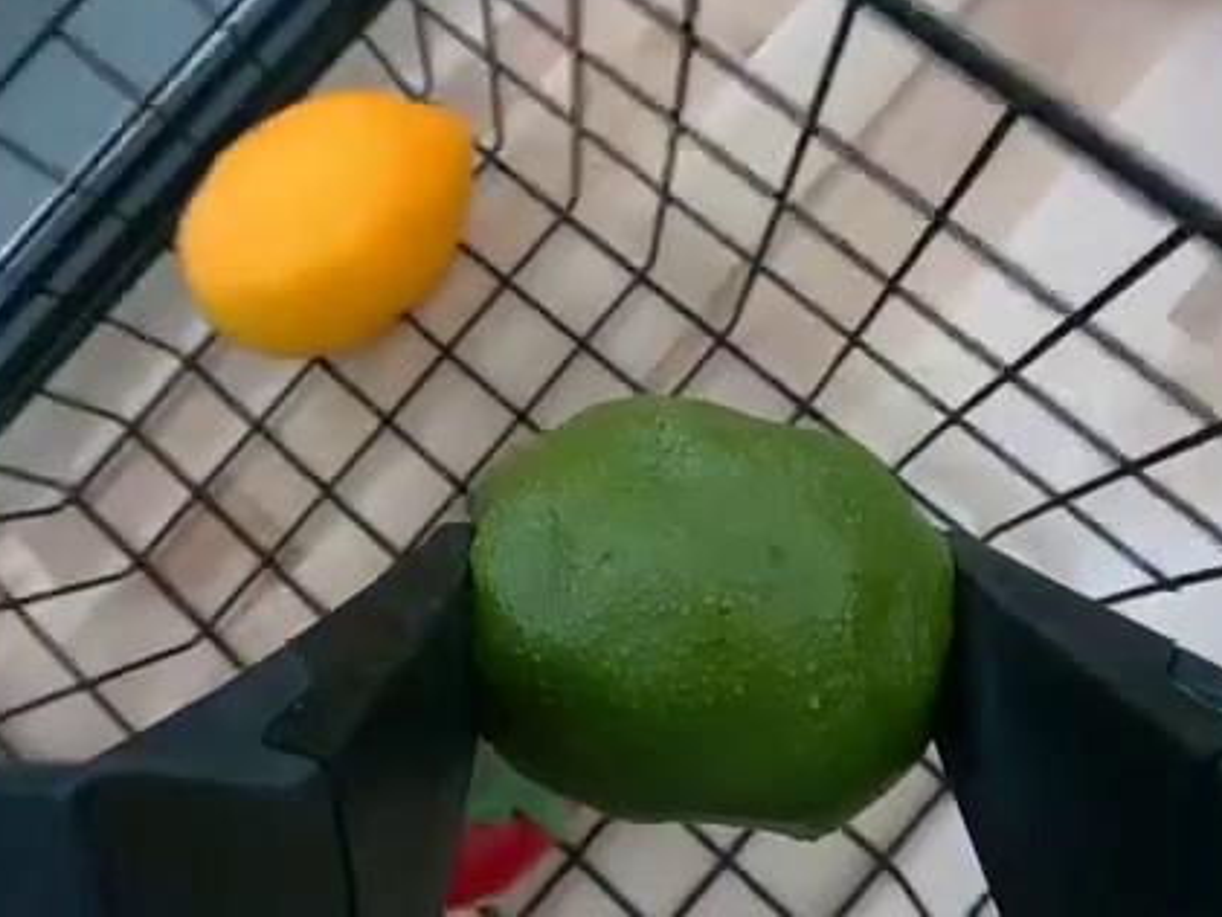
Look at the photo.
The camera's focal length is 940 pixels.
Numbering the items starting from the image's left edge, which gets number 1, the round green fruit located at (x=715, y=610) or the orange fruit located at (x=326, y=219)?
Answer:
the orange fruit
If this image were projected onto a thin screen and watched from behind the screen, would the orange fruit located at (x=326, y=219) appear to the left or right of the round green fruit located at (x=715, y=610)?
Answer:
right
If you slide a sheet of paper down over the printed photo from its top edge, which of the orange fruit located at (x=326, y=219) or the round green fruit located at (x=715, y=610) gets hidden first?
Answer:
the orange fruit
If the photo were a map with north at the top, would the orange fruit located at (x=326, y=219) be north of the round green fruit located at (x=715, y=610)?
Answer:
yes
If a depth map placed the orange fruit located at (x=326, y=219) at the distance where the round green fruit located at (x=715, y=610) really is, would the mapped distance for the orange fruit located at (x=326, y=219) be too high or too low?
Answer:
too low
